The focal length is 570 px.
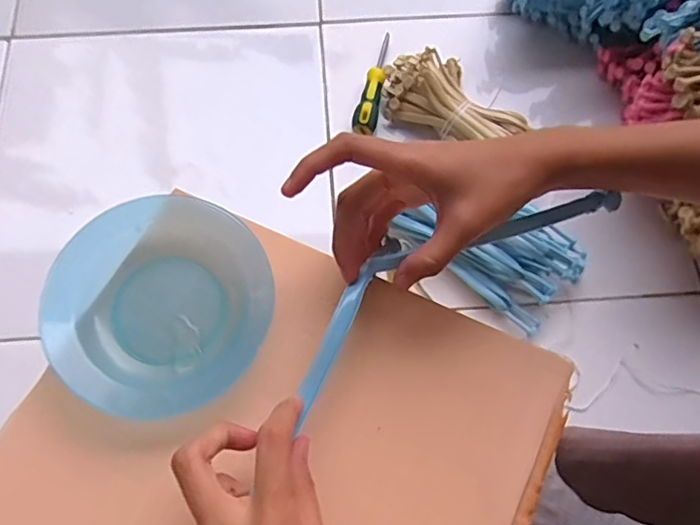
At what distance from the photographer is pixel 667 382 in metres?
0.577

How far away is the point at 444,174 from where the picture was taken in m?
0.297

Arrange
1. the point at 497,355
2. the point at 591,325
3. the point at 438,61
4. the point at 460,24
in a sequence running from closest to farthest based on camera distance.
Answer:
the point at 497,355
the point at 591,325
the point at 438,61
the point at 460,24

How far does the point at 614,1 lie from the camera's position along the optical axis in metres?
0.609

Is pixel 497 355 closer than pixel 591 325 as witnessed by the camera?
Yes

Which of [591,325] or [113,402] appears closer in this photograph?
[113,402]

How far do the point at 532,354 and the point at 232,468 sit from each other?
0.182 metres

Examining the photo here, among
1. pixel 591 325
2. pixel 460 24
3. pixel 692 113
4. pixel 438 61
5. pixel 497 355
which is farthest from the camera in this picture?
pixel 460 24

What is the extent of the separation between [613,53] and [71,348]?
666mm

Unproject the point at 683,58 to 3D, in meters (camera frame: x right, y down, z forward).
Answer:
(0.322, -0.197, 0.546)

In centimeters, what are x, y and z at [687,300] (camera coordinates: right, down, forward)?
(36.2, 4.1, 60.7)

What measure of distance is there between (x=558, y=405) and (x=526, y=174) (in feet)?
0.440

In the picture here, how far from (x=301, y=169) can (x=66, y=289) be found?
15.7 cm

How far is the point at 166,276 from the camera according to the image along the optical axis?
14.11 inches

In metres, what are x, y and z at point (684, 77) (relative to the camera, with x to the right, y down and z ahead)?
(0.309, -0.171, 0.522)

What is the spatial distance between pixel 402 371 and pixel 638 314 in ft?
1.260

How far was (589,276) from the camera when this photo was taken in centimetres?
60.8

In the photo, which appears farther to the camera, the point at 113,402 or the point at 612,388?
the point at 612,388

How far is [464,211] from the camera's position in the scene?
0.299m

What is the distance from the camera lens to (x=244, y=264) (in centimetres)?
34.8

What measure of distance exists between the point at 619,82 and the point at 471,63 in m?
0.217

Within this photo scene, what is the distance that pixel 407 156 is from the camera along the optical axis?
0.297m

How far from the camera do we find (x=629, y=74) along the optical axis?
65.3cm
